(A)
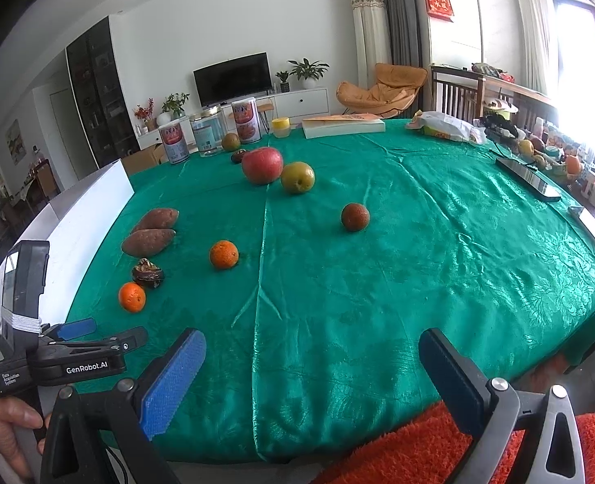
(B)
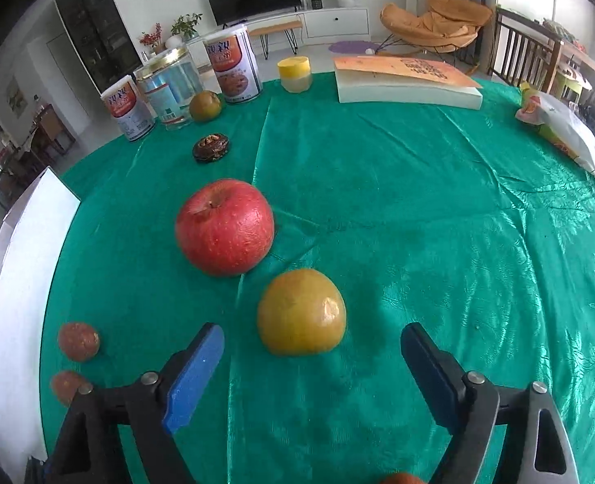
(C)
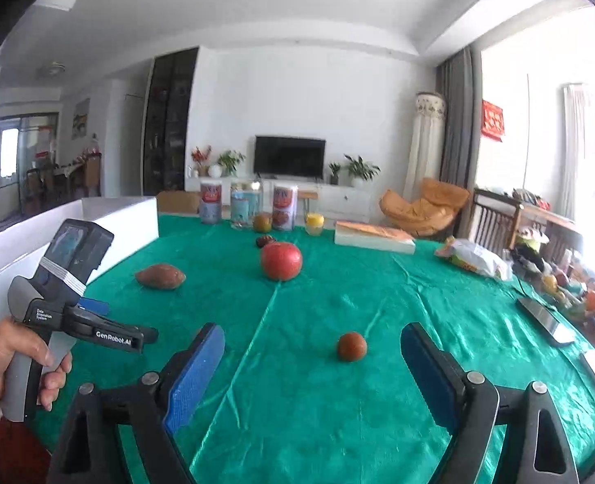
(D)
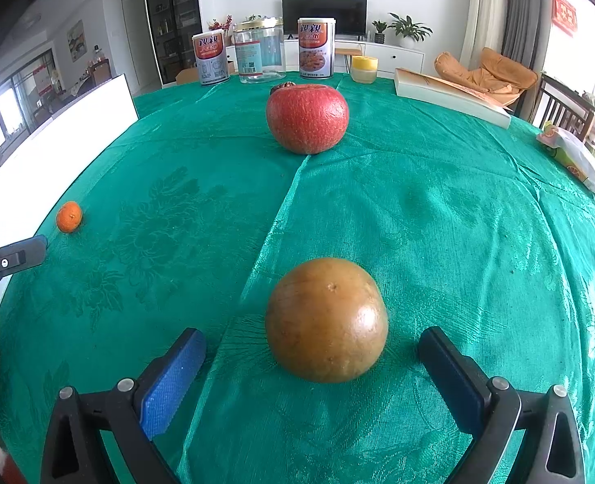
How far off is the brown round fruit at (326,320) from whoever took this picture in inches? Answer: About 2.9 in
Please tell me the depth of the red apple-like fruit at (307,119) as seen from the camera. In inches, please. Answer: About 6.8 in
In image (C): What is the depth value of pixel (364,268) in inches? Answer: About 19.0 in
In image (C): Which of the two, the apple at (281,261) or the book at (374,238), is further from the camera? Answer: The book
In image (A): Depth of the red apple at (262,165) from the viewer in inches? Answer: About 15.2 in
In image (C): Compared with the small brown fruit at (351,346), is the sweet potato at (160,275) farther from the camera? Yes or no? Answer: Yes
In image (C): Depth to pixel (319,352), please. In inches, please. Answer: About 10.2 in
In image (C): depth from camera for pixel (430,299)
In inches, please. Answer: About 14.9 in
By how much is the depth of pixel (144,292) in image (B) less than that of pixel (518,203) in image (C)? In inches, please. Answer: 46.0 in
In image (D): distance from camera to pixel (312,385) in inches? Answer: About 3.8 in
